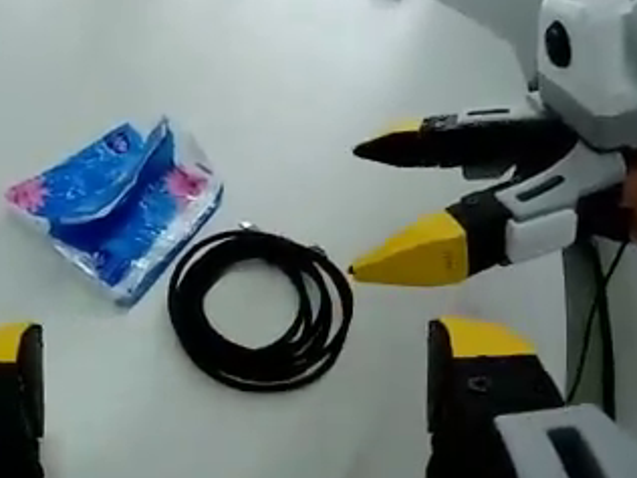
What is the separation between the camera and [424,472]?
237 millimetres

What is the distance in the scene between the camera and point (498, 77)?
2.981 ft

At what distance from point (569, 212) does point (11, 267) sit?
0.29 meters

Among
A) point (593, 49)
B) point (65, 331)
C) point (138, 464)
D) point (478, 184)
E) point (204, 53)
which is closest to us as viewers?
point (593, 49)

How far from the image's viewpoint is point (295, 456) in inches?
8.51

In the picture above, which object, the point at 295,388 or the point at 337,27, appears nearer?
the point at 295,388

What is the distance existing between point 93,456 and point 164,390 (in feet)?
0.18

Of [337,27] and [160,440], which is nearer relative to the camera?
[160,440]

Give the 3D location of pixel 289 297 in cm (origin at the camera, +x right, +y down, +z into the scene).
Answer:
(-1.9, 3.9, 28.4)

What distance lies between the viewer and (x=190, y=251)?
25.5cm

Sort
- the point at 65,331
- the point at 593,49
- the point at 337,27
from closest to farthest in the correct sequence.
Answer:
the point at 593,49, the point at 65,331, the point at 337,27

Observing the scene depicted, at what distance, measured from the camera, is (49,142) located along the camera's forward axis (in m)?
0.27

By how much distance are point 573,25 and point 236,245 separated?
0.756 feet

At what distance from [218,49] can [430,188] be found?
0.980 feet

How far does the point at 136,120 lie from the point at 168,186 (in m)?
0.09

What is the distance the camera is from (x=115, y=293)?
22.2cm

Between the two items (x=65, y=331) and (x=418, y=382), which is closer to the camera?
(x=65, y=331)

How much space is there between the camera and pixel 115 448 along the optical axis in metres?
0.18

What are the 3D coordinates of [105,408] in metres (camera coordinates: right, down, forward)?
(-0.102, 0.093, 0.188)

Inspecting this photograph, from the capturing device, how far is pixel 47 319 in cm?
20.0

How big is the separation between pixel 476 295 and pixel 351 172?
6.55 inches

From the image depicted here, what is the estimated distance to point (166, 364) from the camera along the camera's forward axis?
8.65 inches

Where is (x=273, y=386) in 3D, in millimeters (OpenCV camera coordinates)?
(-23, 86, 235)
